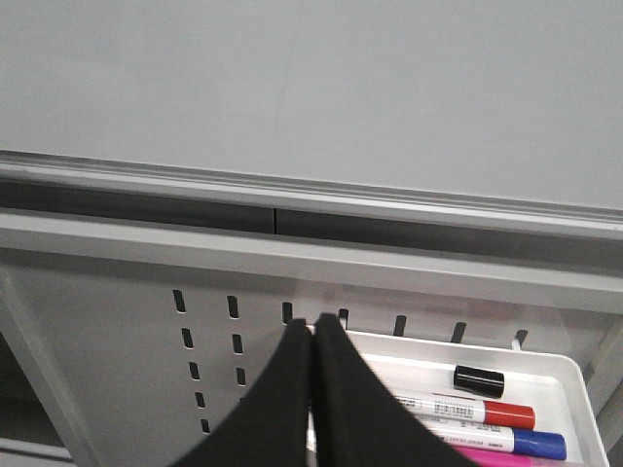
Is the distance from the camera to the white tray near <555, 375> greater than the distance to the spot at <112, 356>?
No.
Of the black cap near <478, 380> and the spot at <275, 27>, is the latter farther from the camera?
No.
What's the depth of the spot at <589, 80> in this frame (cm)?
21.9 centimeters.
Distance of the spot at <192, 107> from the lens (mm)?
255 millimeters.
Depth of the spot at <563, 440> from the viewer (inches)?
12.0 inches.
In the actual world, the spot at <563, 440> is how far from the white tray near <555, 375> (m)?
0.050 meters.
